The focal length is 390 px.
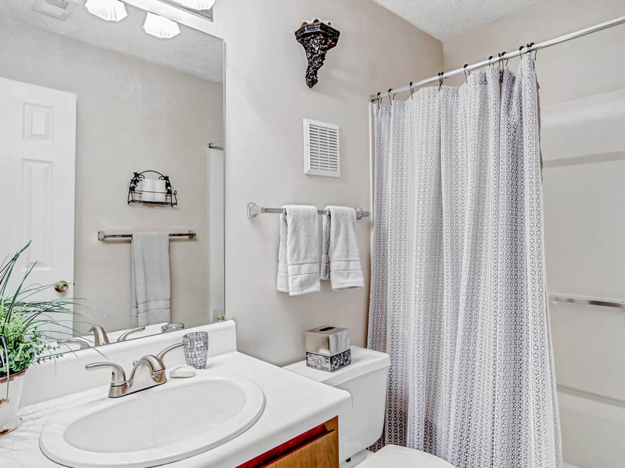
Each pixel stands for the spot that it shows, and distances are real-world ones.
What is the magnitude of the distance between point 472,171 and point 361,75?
0.76m

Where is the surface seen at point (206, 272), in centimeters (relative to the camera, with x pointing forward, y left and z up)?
(132, 36, -13)

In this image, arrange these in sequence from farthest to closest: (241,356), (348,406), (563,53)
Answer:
(563,53), (241,356), (348,406)

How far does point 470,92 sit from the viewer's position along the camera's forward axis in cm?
153

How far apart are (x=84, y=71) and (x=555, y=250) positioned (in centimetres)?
208

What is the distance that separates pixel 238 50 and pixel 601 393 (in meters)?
2.14

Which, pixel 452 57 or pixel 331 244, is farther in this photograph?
pixel 452 57

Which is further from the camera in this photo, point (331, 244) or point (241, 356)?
point (331, 244)

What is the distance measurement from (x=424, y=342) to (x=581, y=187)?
1.05 metres

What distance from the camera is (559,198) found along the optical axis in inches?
74.9

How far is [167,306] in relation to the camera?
1.24 meters

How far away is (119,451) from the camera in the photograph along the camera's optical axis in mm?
902

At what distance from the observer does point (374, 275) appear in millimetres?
1898

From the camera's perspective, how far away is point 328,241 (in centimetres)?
165

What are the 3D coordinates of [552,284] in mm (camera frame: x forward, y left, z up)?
(1929, -1188, -251)

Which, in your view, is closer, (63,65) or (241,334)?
(63,65)

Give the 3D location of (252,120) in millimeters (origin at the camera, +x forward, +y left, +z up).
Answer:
(1457, 224, 427)

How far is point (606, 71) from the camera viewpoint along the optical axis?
1.81 metres

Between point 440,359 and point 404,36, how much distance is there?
1.70 meters

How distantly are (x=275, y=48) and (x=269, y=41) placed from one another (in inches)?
1.3

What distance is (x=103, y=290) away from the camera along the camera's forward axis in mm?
1107

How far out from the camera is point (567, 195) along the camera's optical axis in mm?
1880

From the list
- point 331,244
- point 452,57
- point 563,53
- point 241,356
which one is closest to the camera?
point 241,356
